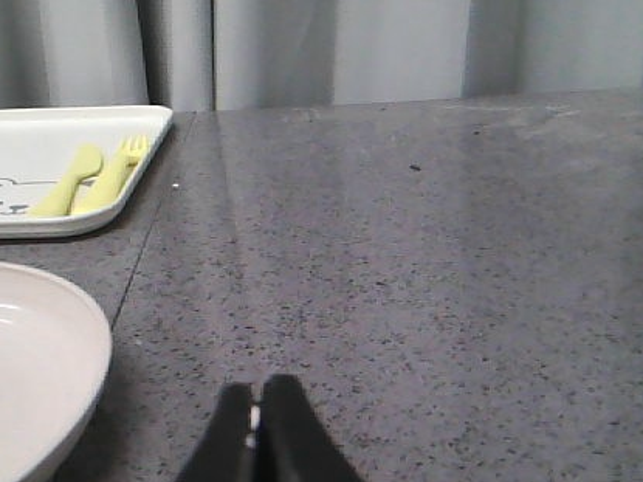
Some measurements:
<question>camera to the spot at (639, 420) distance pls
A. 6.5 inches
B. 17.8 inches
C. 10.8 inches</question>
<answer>C. 10.8 inches</answer>
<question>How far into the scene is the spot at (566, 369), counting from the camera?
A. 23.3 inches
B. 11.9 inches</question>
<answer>B. 11.9 inches</answer>
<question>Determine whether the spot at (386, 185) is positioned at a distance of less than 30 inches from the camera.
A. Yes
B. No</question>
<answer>A. Yes</answer>
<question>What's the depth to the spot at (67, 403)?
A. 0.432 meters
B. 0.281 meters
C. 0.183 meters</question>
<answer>B. 0.281 meters</answer>
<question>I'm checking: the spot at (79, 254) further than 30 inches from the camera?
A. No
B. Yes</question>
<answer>A. No</answer>
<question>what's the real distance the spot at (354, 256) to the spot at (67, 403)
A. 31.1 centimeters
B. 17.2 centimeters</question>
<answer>B. 17.2 centimeters</answer>
